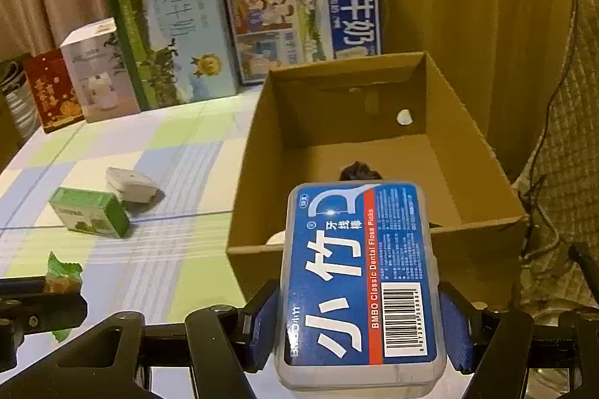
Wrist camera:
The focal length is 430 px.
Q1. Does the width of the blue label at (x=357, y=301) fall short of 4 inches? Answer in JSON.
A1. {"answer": true}

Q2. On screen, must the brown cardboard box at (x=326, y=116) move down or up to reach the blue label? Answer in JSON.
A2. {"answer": "down"}

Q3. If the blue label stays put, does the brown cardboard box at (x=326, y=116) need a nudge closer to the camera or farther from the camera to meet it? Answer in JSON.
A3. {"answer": "closer"}

